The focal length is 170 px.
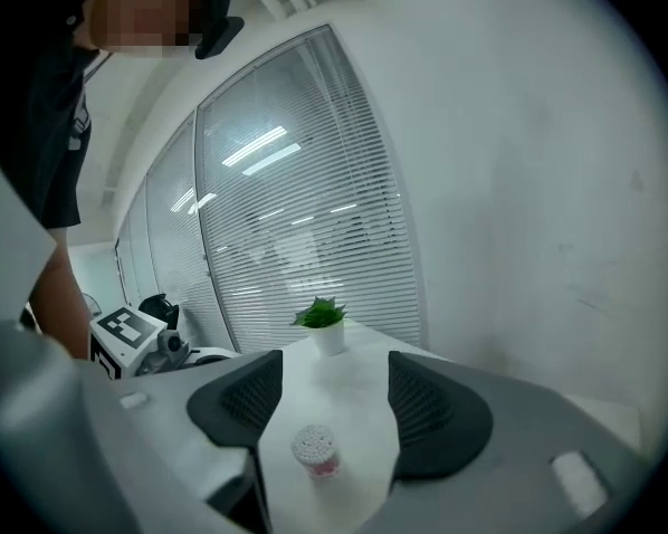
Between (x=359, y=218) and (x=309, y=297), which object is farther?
(x=309, y=297)

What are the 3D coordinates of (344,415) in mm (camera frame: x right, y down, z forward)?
(20, 262, 243)

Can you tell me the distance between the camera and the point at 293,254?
2.450 feet

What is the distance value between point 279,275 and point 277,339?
37.0 cm

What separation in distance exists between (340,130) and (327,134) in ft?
0.181

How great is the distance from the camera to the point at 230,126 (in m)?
0.751

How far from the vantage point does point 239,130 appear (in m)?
0.735

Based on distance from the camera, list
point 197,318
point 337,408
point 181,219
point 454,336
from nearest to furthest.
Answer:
point 337,408
point 454,336
point 181,219
point 197,318

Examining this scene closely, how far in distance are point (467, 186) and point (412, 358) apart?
0.656 m

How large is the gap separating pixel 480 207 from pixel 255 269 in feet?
3.321

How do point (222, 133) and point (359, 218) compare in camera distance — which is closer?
point (359, 218)

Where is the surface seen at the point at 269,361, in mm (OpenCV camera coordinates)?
(-35, 51, 81)

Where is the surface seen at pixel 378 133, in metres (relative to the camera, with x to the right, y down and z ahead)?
(0.172, -0.517, 0.546)

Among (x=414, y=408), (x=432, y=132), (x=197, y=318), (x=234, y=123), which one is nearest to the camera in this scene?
(x=414, y=408)

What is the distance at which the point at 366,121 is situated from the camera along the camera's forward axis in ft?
1.805

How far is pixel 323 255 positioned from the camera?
0.703 meters

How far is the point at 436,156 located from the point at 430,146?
4.4cm

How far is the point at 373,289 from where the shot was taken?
2.148 ft

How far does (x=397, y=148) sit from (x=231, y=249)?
941 millimetres

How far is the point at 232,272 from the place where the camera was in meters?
0.889

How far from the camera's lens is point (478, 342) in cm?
52.0

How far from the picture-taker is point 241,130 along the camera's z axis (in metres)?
0.731
